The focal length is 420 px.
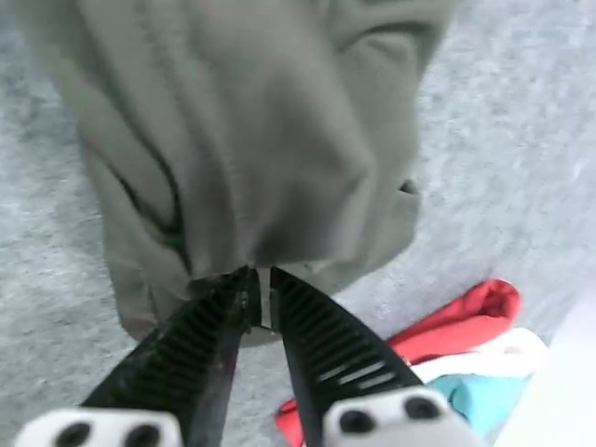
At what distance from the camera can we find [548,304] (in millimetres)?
375

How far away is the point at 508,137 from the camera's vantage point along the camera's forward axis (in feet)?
0.75

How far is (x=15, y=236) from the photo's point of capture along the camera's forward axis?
13.1cm

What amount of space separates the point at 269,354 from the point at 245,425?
5.0cm

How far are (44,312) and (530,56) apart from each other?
23.7 centimetres

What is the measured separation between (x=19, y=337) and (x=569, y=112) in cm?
29.1

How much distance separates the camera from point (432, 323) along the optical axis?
0.848 feet

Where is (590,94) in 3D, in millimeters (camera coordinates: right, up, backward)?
(174, 72, -246)

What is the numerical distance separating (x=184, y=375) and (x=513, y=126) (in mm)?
213

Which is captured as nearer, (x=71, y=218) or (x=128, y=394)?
(x=128, y=394)

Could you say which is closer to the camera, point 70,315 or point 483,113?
point 70,315

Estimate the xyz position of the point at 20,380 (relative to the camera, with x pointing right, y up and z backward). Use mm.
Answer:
(-100, -60, -155)

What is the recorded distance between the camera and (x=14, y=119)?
0.382 feet

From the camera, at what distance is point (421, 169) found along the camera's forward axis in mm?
208

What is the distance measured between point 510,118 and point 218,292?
185 millimetres

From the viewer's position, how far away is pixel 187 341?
98mm

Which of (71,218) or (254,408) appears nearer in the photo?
(71,218)

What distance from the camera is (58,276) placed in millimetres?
143

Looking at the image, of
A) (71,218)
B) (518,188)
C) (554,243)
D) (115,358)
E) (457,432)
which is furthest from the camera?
(554,243)

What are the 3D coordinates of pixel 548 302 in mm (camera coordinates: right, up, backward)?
(223, -74, -370)

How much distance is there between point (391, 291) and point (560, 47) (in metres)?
0.15

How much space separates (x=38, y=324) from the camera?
14.8cm

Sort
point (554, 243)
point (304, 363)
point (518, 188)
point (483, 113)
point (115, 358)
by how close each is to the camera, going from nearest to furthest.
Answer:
point (304, 363) → point (115, 358) → point (483, 113) → point (518, 188) → point (554, 243)
